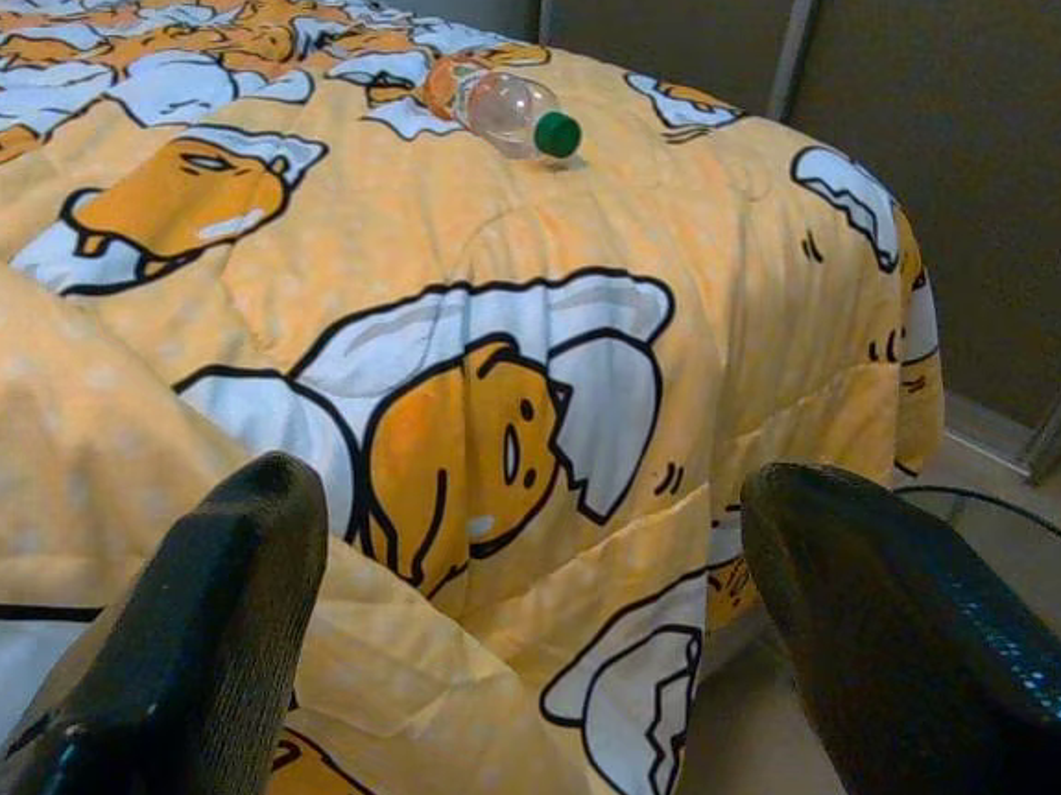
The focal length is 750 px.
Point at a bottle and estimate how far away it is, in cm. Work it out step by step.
Location: (508, 109)
Edges: (489, 139), (520, 78)
Size in the image = √((520 - 489)² + (139 - 78)²) = 68 px
Physical size ≈ 5.1 cm
Depth = focal length · physical size / size in the image = 750 · 5.1 / 68 = 56.2 cm
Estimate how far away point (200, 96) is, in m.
0.630
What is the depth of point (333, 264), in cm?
41.7
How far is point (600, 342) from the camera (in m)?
0.437
